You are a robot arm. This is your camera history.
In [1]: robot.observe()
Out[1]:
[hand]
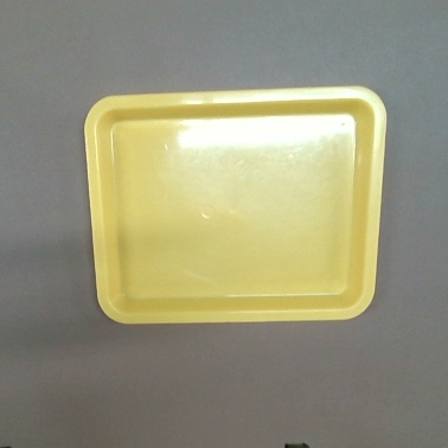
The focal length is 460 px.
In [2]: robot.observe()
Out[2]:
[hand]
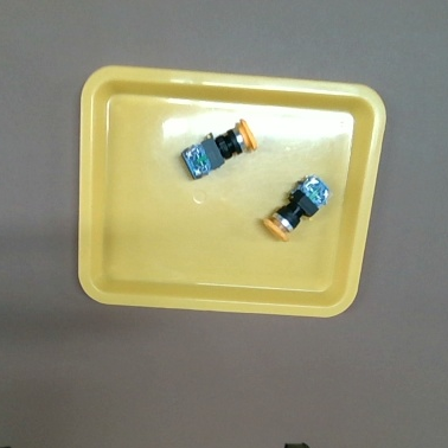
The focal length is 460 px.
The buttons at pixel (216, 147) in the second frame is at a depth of 50.6cm.
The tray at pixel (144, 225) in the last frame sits 55.4cm from the camera.
